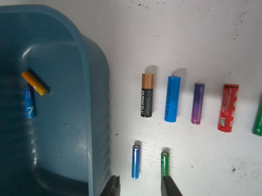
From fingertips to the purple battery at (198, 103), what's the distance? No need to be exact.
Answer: The separation between the fingertips and the purple battery at (198, 103) measures 10cm.
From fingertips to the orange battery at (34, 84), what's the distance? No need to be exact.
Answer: The separation between the fingertips and the orange battery at (34, 84) measures 19cm.
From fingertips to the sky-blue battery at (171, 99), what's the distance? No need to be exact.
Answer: The separation between the fingertips and the sky-blue battery at (171, 99) measures 9cm.
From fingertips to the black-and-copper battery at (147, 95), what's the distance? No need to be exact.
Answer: The separation between the fingertips and the black-and-copper battery at (147, 95) measures 9cm.
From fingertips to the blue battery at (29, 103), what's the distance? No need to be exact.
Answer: The separation between the fingertips and the blue battery at (29, 103) measures 20cm.
